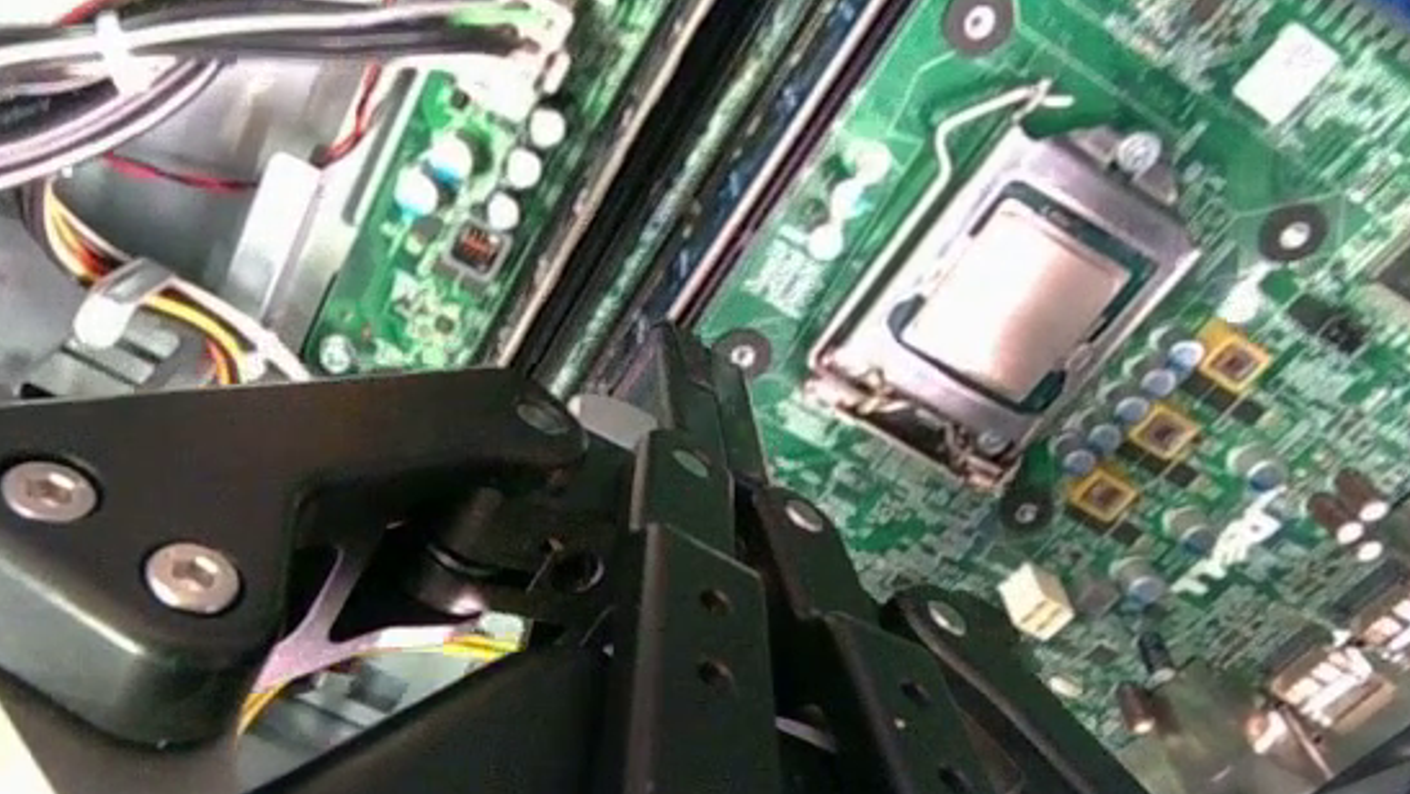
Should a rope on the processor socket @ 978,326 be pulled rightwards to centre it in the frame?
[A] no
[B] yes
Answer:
A
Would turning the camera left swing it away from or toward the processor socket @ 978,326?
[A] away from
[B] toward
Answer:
A
